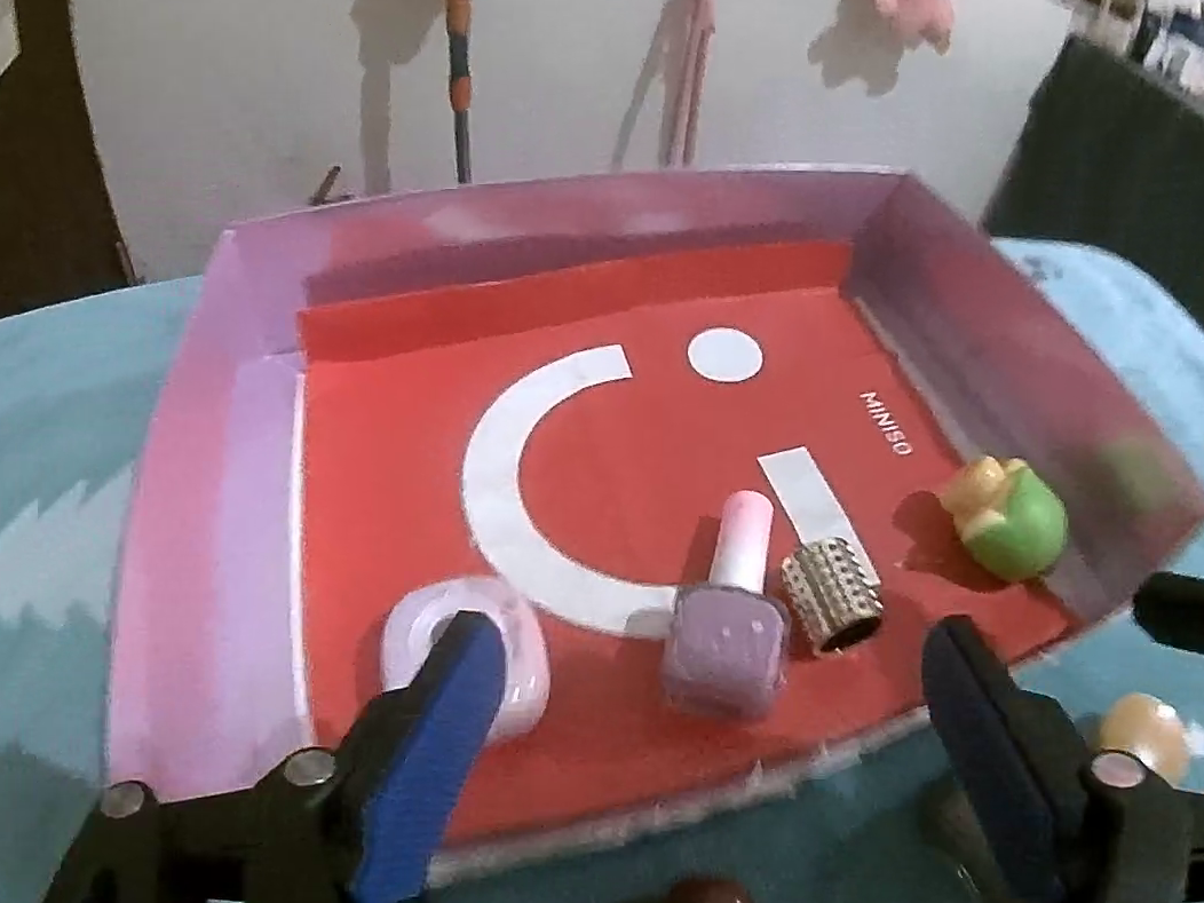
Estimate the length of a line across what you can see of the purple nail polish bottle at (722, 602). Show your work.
Actual size ≈ 3.1 cm
Edge pixels: (679, 596), (784, 612)
Apparent size = √((784 - 679)² + (612 - 596)²) = 106 px
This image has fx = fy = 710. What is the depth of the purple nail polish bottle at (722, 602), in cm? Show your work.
Depth = focal length · actual size / apparent size = 710 · 3.1 / 106 = 20.8 cm
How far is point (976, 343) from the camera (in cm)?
30.2
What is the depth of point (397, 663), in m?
0.168
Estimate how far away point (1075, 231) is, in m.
1.244
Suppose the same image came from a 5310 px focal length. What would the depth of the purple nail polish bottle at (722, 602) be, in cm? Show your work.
Depth = focal length · actual size / apparent size = 5310 · 3.1 / 106 = 155.3 cm
